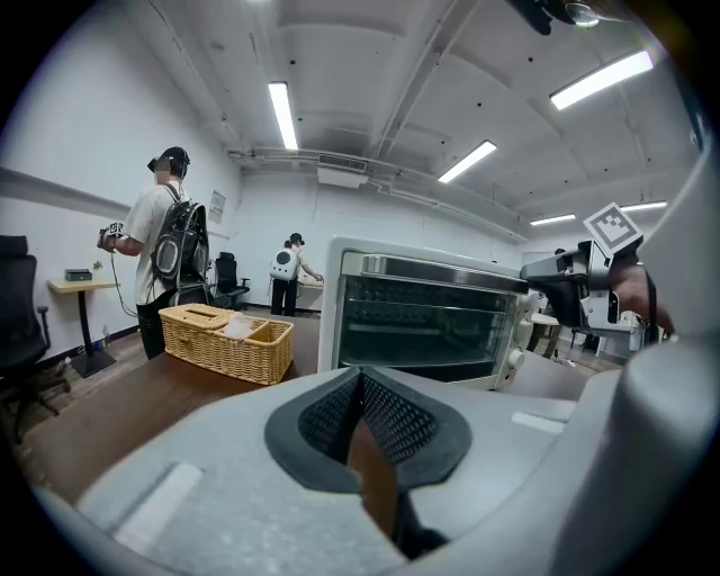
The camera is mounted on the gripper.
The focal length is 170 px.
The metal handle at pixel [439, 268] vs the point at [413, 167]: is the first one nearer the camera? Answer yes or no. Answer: Yes.
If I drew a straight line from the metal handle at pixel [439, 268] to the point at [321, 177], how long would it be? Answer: 3.71m.
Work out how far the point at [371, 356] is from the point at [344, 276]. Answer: 0.15m.
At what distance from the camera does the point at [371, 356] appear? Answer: 0.27m.
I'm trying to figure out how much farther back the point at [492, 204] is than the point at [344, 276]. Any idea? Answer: 3.36m.
